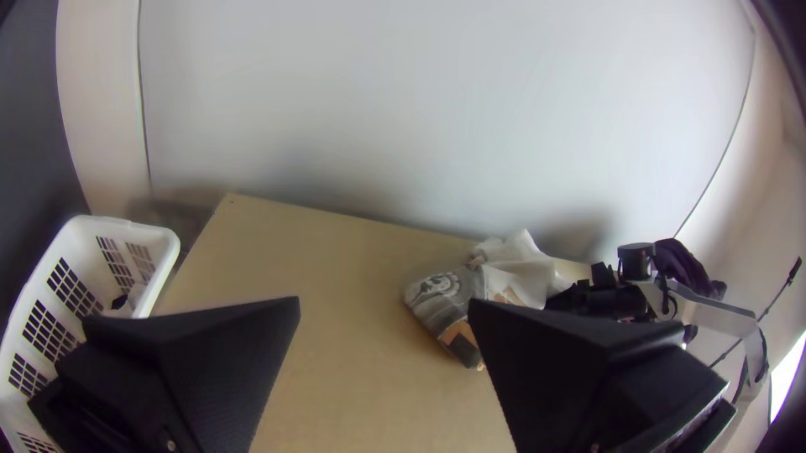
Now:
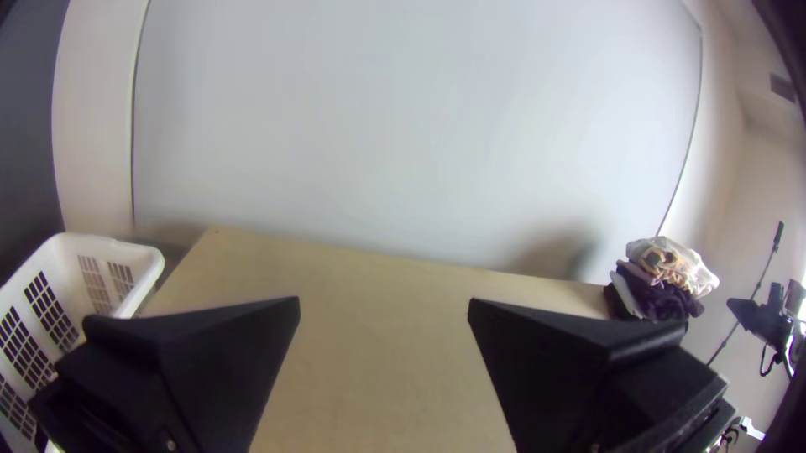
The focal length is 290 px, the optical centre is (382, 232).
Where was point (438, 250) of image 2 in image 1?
[457, 219]
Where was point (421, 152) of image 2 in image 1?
[446, 122]
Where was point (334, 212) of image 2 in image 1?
[353, 178]
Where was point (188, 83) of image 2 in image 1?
[195, 49]
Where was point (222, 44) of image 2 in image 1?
[229, 7]
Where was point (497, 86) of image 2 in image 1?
[534, 59]
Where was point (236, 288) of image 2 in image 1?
[251, 268]
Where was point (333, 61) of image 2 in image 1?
[352, 23]
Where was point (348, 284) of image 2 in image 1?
[362, 263]
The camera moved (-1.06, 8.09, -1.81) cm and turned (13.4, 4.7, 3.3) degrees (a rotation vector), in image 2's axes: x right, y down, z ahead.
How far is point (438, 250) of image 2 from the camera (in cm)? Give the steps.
Match in image 1: (457, 219)
Lens distortion: small
Without the rotation = (457, 219) rotated by (-13.4, -4.7, -3.3) degrees = (434, 283)
Disparity in y = 283 - 250 = 33 px
Pixels from centre = 283 - 232 = 51 px
Depth = (focal length · move down - pixels from centre · move ahead) / disparity = (290 · 8.09 - 51 · (-1.81)) / 33 = (2346.1 - (-92.31)) / 33 = 2438.41 / 33 = 73.9 cm
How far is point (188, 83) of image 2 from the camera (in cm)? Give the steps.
Match in image 1: (195, 49)
Lens distortion: too large to triangulate
Depth by eye ≈ 49.0 cm
